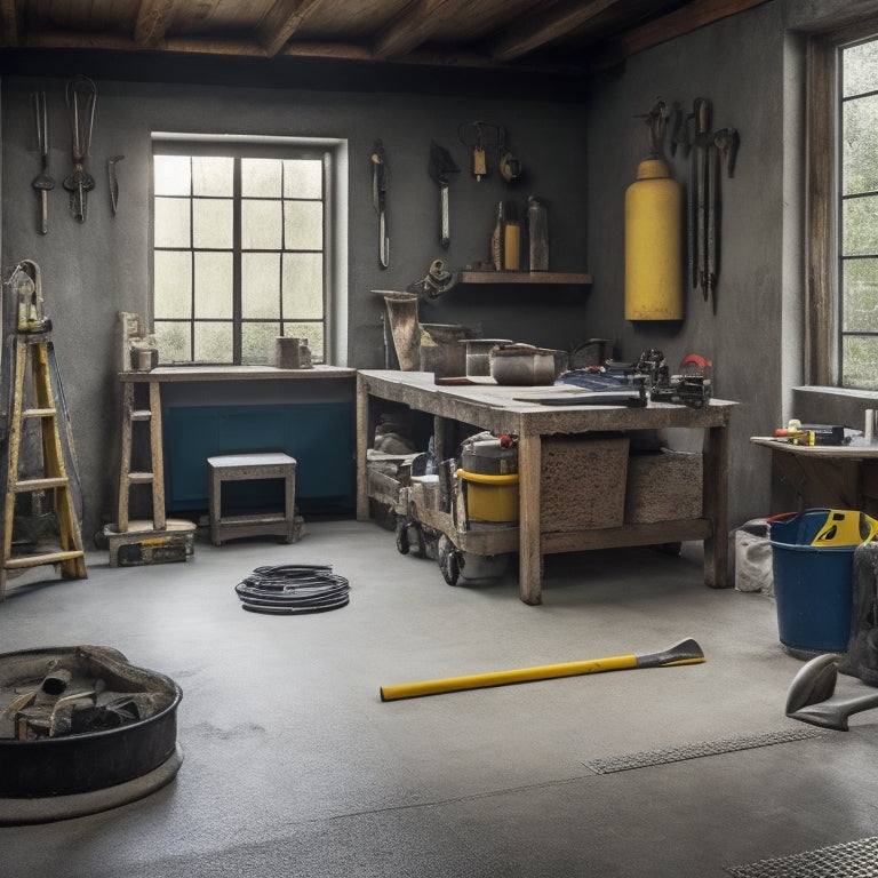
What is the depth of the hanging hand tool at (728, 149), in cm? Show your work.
Edge pixels: (728, 127), (728, 178)
Physical size across the view ≈ 28.2 cm
Size in pixels = 178 − 127 = 51 px
Focal length ≈ 1130 px
Distance from the camera = focal length × physical size ÷ size in pixels = 1130 × 28.2 ÷ 51 = 624.8 cm
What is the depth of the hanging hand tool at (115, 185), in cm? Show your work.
Edge pixels: (119, 154), (111, 215)
Physical size across the view ≈ 37.9 cm
Size in pixels = √((119 − 111)² + (215 − 154)²) = 62 px
Distance from the camera = focal length × physical size ÷ size in pixels = 1130 × 37.9 ÷ 62 = 690.8 cm
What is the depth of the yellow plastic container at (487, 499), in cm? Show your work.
Edge pixels: (457, 476), (518, 476)
Physical size across the view ≈ 28.7 cm
Size in pixels = 518 − 457 = 61 px
Distance from the camera = focal length × physical size ÷ size in pixels = 1130 × 28.7 ÷ 61 = 531.7 cm
